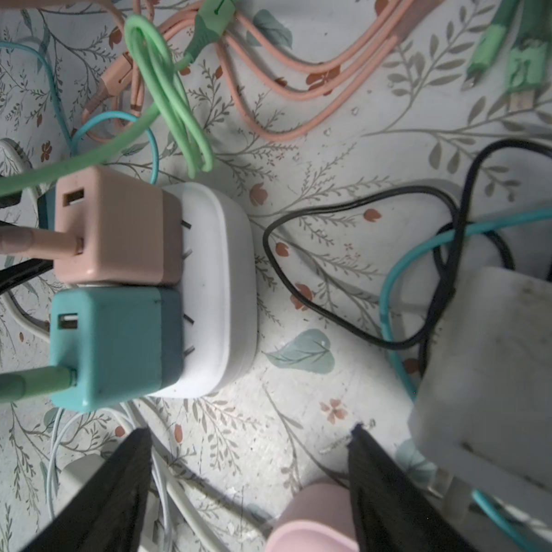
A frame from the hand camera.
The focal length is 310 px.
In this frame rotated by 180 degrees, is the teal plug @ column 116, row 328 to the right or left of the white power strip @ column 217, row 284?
Right

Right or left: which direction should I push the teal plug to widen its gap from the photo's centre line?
Left

